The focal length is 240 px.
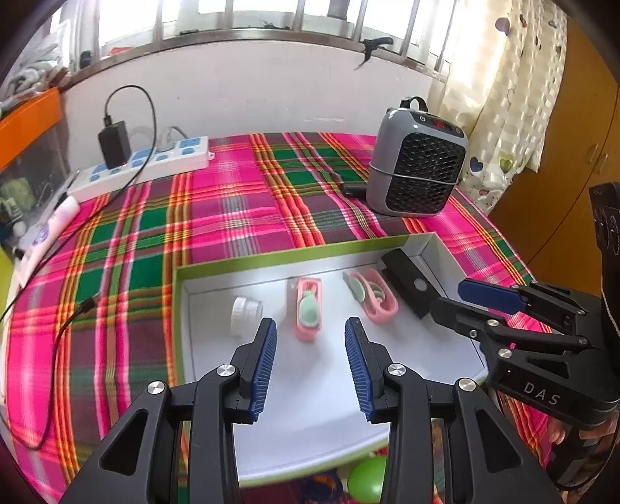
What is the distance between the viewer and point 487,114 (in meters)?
0.43

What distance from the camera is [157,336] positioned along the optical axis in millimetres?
152

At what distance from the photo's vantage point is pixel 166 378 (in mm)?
134

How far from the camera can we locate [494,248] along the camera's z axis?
28.6cm

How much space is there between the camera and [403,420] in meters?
0.05

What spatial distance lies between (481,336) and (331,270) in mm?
135

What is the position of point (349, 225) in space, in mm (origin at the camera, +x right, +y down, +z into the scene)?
(44, -42, 260)

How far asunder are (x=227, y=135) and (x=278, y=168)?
0.22 meters

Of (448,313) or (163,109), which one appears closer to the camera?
(448,313)

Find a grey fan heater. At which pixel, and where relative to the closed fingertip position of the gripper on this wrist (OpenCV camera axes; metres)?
(417,162), offset (0.114, -0.141, 0.086)

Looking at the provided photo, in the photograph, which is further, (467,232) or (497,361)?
(467,232)

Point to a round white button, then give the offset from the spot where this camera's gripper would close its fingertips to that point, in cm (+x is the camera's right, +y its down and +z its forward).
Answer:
[422, 285], offset (9.7, -1.6, 5.9)

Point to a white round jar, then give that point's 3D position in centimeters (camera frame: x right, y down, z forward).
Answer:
[245, 310], at (-4.3, 3.1, 15.4)

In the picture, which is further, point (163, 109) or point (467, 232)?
point (163, 109)

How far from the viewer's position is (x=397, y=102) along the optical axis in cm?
48.6

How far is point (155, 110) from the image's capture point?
1.071ft

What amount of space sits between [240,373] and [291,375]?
3.36 inches

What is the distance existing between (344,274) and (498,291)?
0.435ft

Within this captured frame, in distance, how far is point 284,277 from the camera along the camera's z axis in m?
0.20

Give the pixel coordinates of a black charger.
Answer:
(115, 145)

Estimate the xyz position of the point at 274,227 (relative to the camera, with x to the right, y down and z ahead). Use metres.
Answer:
(-0.036, -0.037, 0.239)
